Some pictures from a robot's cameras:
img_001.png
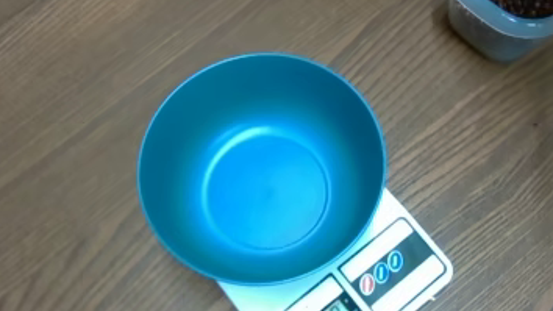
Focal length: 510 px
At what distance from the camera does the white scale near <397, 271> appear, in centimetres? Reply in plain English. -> Along the camera's viewing axis, the white scale near <397, 271> is 38.6 centimetres out.
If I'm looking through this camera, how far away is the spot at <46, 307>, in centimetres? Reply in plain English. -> The camera depth at the spot at <46, 307> is 41.4 centimetres.
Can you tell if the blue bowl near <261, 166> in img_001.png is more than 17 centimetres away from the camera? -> yes
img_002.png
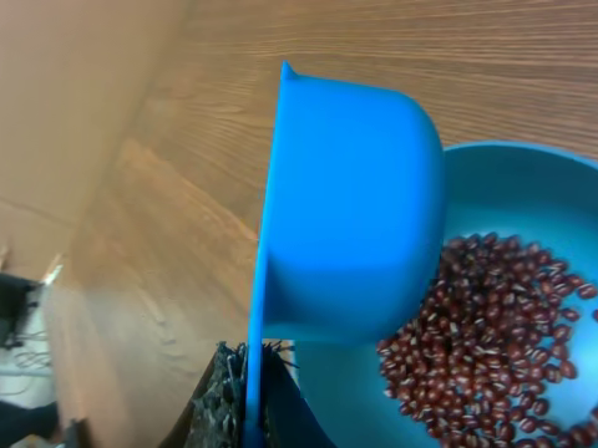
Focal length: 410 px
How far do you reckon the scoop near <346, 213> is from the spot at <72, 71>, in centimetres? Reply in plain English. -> The Euclidean distance from the scoop near <346, 213> to the spot at <72, 71> measures 83.6 centimetres.
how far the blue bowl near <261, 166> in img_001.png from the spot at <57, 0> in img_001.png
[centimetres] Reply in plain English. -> As the crow flies, the blue bowl near <261, 166> in img_001.png to the spot at <57, 0> in img_001.png is 30.6 centimetres.
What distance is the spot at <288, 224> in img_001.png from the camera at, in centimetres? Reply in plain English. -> Seen from the camera, the spot at <288, 224> in img_001.png lies at a depth of 39.7 centimetres.
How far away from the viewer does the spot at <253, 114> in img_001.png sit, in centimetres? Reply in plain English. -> From the lens, the spot at <253, 114> in img_001.png is about 41.6 centimetres away.
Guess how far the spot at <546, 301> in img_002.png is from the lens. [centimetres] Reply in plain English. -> From where the picture was taken, the spot at <546, 301> in img_002.png is about 20.6 centimetres away.
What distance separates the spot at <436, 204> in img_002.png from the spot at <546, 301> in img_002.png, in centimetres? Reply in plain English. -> distance from the spot at <436, 204> in img_002.png to the spot at <546, 301> in img_002.png is roughly 13.8 centimetres
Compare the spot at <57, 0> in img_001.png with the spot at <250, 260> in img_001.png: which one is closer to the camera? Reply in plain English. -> Comparing the spot at <57, 0> in img_001.png and the spot at <250, 260> in img_001.png, the smaller distance from the camera belongs to the spot at <250, 260> in img_001.png.
